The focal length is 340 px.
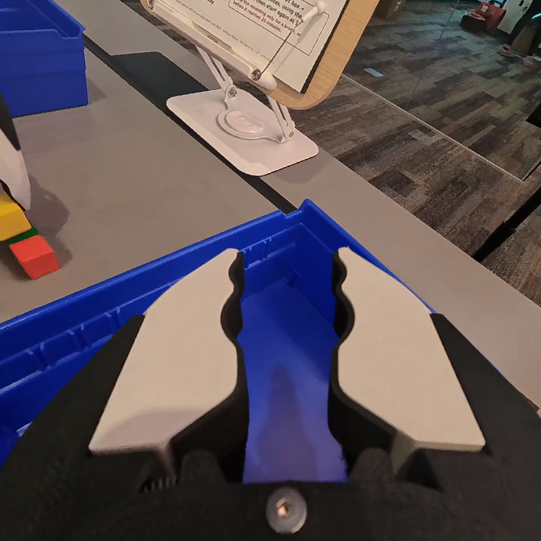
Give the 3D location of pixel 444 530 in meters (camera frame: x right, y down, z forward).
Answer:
(0.025, 0.036, 0.046)

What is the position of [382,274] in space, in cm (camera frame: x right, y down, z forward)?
(3.7, 0.1, 10.8)

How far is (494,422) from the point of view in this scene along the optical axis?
0.06m

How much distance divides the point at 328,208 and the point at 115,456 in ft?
1.49

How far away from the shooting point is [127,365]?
81mm

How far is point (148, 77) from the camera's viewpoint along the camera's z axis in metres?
0.61

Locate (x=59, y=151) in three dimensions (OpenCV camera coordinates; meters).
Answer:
(-0.260, -0.150, 0.450)

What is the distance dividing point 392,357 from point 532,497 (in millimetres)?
34

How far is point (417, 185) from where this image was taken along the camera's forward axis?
1.94 metres

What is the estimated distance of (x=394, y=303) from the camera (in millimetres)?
96

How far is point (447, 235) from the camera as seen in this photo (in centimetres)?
170.1

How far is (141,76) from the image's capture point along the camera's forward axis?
60.9 cm

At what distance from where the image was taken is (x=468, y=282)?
44.4 centimetres

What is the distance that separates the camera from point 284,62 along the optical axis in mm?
375
